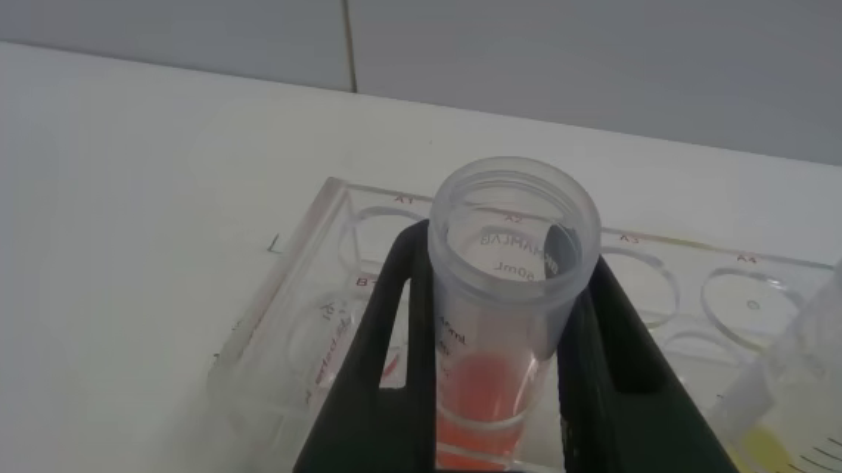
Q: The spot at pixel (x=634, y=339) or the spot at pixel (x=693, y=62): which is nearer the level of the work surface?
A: the spot at pixel (x=693, y=62)
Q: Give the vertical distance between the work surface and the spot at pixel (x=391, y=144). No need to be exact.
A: approximately 0 millimetres
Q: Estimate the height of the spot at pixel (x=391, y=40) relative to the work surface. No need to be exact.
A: approximately 41 millimetres
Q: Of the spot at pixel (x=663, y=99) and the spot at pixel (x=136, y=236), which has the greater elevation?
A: the spot at pixel (x=663, y=99)
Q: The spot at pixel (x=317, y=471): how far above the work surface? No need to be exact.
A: approximately 105 millimetres
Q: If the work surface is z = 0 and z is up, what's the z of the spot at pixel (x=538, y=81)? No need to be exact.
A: approximately 28 millimetres
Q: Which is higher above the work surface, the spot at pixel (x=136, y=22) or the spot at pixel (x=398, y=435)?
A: the spot at pixel (x=398, y=435)
